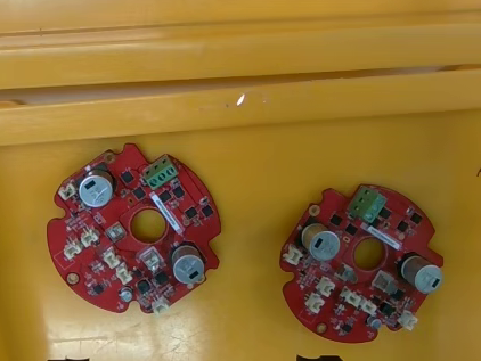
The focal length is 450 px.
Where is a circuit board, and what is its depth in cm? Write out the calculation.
Location: (96, 246)
Opposite edges: (65, 279), (202, 183)
Size in the image = √((202 − 65)² + (279 − 183)²) = 167 px
Actual size ≈ 9.2 cm
Depth = focal length × actual size ÷ size in the image = 450 × 9.2 ÷ 167 = 24.8 cm
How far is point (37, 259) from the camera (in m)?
0.254
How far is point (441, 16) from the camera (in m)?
0.218
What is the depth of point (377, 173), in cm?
24.2
